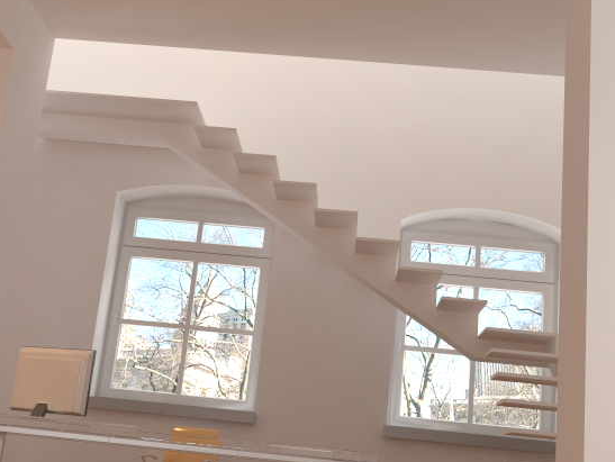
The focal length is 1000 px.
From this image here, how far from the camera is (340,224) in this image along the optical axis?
707 centimetres

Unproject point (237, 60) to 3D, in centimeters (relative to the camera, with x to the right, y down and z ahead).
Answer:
(-58, -143, 826)

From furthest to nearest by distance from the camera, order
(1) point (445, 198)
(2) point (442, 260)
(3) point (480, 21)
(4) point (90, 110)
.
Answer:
(2) point (442, 260), (1) point (445, 198), (4) point (90, 110), (3) point (480, 21)

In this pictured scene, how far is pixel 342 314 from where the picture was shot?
7.73 metres

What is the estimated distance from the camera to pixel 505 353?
625cm

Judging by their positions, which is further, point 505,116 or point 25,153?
point 505,116

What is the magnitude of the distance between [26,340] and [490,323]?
4.44 metres

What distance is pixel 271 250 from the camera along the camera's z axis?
8212 mm

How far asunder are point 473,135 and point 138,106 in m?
2.72

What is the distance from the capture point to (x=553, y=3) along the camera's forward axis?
583 cm

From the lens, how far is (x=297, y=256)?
7.85 metres

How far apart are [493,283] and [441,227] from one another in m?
0.62

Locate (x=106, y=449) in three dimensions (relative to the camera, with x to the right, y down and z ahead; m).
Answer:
(-1.50, 1.63, 7.56)

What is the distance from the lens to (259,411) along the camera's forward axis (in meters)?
7.58

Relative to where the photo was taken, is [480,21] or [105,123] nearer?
[480,21]

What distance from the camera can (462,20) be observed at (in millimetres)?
6155

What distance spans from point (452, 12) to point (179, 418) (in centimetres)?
365

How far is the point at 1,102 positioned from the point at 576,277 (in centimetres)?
385

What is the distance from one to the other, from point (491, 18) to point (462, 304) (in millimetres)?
1903

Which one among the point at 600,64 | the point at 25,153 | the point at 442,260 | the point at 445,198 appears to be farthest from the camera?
the point at 442,260

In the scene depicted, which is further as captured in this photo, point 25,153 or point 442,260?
point 442,260

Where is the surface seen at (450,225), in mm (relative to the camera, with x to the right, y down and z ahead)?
(1176, -49, 8228)

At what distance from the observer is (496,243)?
816cm
